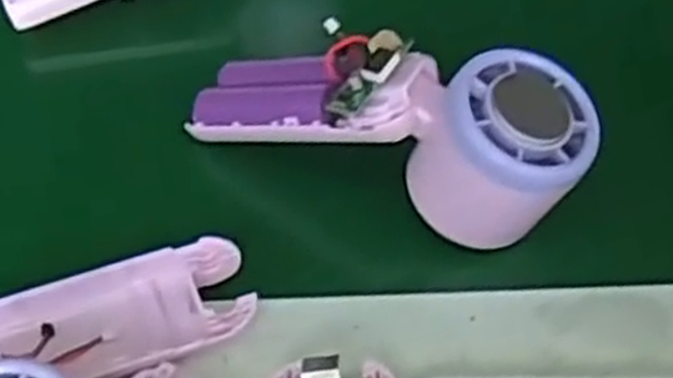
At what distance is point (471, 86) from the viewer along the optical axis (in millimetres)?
335

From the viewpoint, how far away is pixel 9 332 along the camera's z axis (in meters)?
0.338

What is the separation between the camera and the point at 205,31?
0.500 metres

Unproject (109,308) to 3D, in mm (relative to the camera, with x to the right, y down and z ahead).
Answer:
(-80, 42, 344)

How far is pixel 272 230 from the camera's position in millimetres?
415

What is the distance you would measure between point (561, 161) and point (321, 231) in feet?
0.401

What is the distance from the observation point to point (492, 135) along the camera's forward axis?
32.6cm

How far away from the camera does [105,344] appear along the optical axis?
337 mm

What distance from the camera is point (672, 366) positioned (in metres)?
0.326

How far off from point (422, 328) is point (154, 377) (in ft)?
0.306

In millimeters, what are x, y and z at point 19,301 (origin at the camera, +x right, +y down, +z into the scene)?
(-109, 39, 337)

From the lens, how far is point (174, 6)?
48.8 cm

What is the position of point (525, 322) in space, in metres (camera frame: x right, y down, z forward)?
(0.067, 0.047, 0.338)

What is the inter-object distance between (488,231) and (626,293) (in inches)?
2.15

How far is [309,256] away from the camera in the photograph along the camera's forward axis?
417 mm

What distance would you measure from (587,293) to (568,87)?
7.5cm
